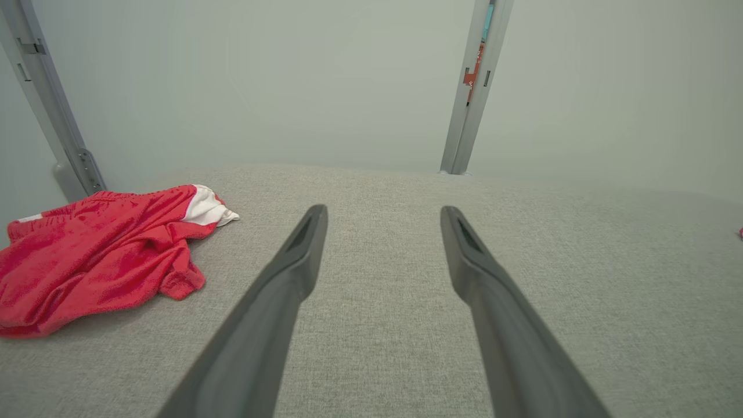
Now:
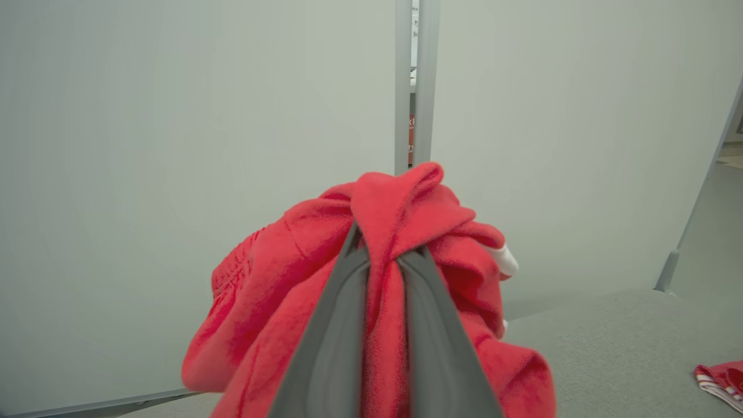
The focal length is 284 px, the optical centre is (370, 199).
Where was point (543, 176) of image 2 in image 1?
[616, 56]
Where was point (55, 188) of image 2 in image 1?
out of view
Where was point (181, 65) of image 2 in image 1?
out of view
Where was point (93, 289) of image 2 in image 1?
[183, 99]
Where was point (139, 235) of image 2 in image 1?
[225, 51]
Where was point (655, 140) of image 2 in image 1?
out of view
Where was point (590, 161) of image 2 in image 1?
[672, 50]
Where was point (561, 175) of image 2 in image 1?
[636, 58]
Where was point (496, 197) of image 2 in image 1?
[560, 70]
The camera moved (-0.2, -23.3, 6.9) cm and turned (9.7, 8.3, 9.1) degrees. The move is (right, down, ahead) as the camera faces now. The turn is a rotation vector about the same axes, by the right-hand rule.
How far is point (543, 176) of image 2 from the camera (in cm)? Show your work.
Same point in image 1: (616, 56)
Lens distortion: too large to triangulate
Depth ≈ 67.4 cm
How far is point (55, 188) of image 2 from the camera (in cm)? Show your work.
Same point in image 1: out of view, so can't triangulate
Depth ≈ 47.8 cm
